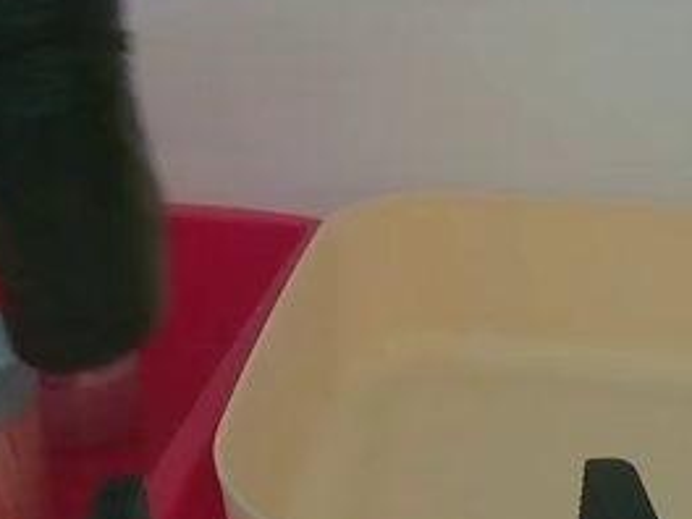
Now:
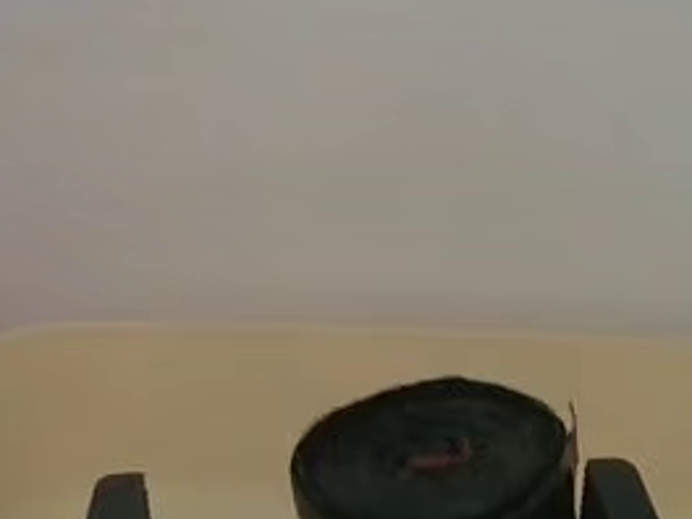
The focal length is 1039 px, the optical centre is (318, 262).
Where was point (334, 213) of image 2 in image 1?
[617, 125]
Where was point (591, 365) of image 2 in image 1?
out of view
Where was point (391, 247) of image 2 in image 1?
[661, 155]
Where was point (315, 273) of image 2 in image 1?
[596, 176]
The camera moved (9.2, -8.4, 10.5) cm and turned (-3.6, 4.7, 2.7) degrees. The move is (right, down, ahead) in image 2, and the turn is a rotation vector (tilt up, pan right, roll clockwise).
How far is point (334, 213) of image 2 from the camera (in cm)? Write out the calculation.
Same point in image 1: (617, 125)
Lens distortion: small
With the camera's turn undone = (617, 125) rotated by (3.6, -4.7, -2.7) degrees = (521, 49)
Disparity in x = 521 - 334 = 187 px
Pixels from centre = 521 - 318 = 203 px
Depth = (focal length × move right - pixels from centre × move ahead) / disparity = (1039 × 9.2 - 203 × 10.5) / 187 = (9558.8 - 2131.5) / 187 = 7427.3 / 187 = 39.7 cm
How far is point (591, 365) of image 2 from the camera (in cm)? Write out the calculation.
Same point in image 1: out of view, so can't triangulate
Depth by eye ≈ 36.6 cm
